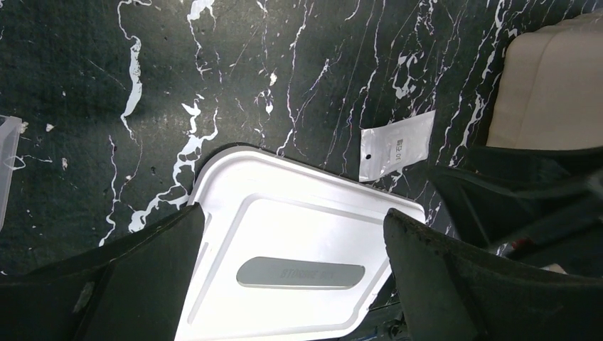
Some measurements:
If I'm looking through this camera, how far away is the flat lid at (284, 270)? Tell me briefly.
Somewhere near 305 millimetres.

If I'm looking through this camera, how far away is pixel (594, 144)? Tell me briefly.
Somewhere near 268 millimetres.

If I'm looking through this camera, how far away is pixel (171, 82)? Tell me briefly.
Somewhere near 197 millimetres.

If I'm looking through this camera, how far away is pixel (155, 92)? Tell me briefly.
Somewhere near 195 millimetres.

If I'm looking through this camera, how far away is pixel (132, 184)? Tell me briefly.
Somewhere near 215 millimetres.

